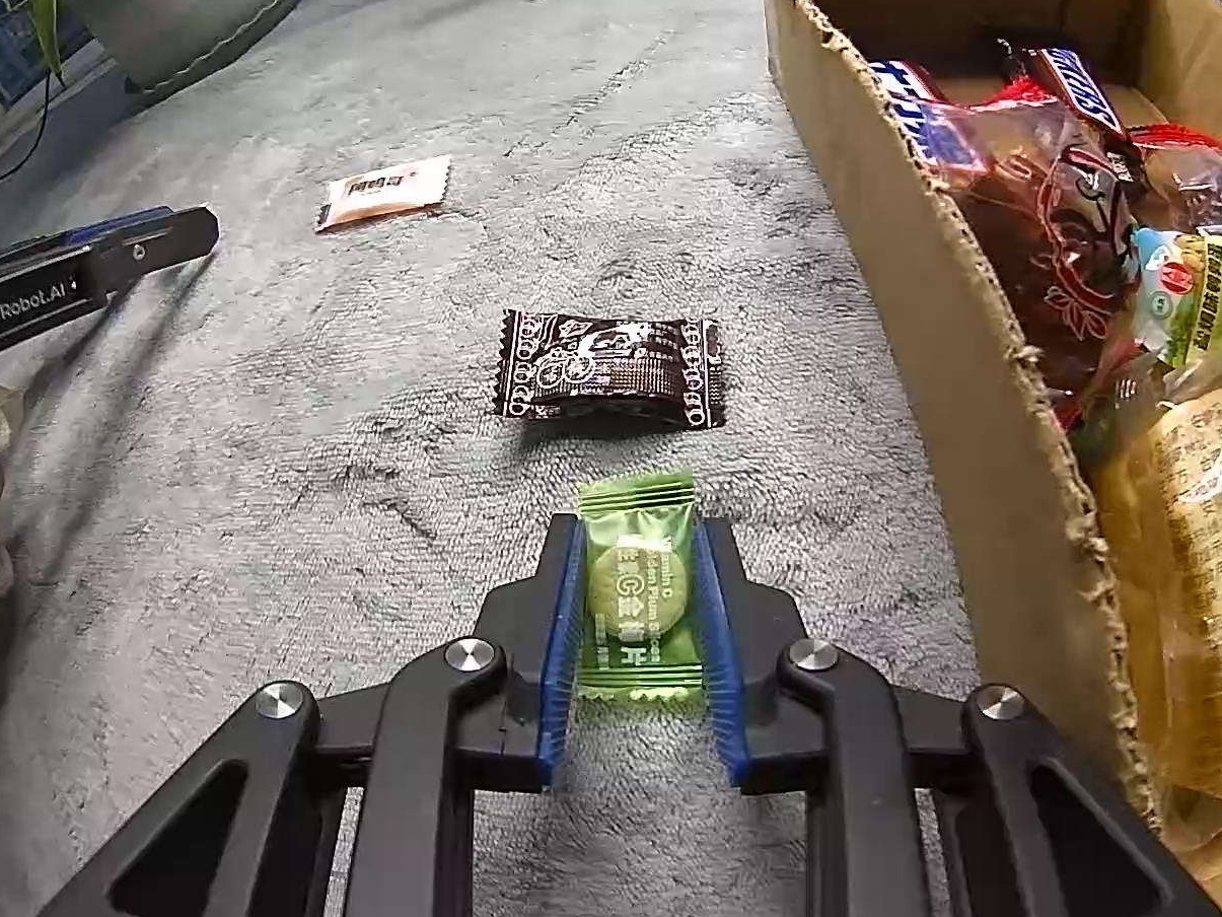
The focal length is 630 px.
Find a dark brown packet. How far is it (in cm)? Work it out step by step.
Location: (614, 369)
Edges: (498, 365), (724, 375)
Span in pixels = sqrt((724 - 498)**2 + (375 - 365)**2) = 226 px
Actual span ~ 5.3 cm
Distance from the camera = focal length * actual span / span in pixels = 630 * 5.3 / 226 = 14.8 cm
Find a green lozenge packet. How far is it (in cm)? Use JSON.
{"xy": [636, 588], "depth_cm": 12.2}
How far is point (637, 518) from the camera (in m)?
0.131
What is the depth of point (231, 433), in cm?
16.0
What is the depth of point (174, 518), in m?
0.149
